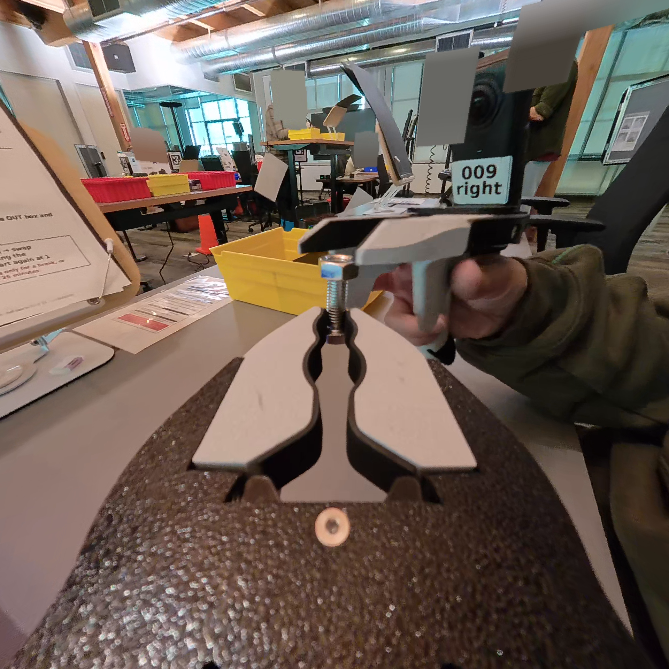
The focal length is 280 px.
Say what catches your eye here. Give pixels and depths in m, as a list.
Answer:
- steel bolt (336,300): 0.127 m

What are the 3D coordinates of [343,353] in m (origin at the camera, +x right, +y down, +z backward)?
(0.012, 0.027, -0.401)

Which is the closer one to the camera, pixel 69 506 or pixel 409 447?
pixel 409 447

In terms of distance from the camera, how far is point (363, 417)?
0.242 ft

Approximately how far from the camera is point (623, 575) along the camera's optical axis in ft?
0.637

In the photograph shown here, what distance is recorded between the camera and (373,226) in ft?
0.520

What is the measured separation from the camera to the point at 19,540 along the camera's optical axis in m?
0.210

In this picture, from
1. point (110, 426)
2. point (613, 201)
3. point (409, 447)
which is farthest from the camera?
point (613, 201)

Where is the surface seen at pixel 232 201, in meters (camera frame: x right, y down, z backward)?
(-0.776, -1.013, -2.145)

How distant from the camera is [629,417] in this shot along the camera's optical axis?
9.41 inches

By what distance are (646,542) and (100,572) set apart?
0.285 meters

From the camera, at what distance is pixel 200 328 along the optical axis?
47.5 centimetres

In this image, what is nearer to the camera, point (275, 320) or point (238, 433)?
point (238, 433)

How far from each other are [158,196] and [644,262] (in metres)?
4.219

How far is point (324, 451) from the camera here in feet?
0.876

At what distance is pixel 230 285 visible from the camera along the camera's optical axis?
54.7cm

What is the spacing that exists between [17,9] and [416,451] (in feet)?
28.798

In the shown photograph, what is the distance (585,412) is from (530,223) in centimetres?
80.8
